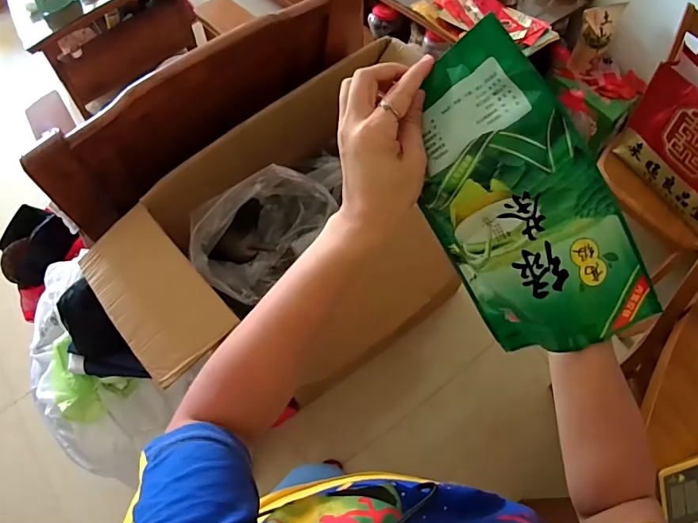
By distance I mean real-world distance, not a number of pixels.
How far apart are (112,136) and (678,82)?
138.9 cm

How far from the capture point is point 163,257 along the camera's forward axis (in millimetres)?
728

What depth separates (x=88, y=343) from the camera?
92.0cm

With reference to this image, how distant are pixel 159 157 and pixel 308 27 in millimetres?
391

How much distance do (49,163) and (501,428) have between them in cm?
140.5

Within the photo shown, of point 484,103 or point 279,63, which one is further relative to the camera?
point 279,63

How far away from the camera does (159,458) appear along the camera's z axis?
0.32m

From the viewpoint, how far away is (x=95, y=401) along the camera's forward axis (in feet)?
3.01

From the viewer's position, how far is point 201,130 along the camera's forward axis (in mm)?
923

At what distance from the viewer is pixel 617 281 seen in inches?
13.64

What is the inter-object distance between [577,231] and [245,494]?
0.31 metres

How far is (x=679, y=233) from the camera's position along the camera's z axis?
1227 millimetres

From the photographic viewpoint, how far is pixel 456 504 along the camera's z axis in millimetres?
389

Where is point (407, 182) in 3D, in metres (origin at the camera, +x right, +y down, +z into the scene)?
(0.045, -0.060, 0.363)

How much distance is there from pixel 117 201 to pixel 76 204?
93mm

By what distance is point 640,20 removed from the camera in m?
1.54

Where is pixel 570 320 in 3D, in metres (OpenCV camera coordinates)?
(0.184, 0.050, 0.373)

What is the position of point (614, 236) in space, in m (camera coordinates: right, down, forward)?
(0.205, -0.016, 0.336)

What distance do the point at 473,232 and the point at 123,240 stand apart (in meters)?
0.60
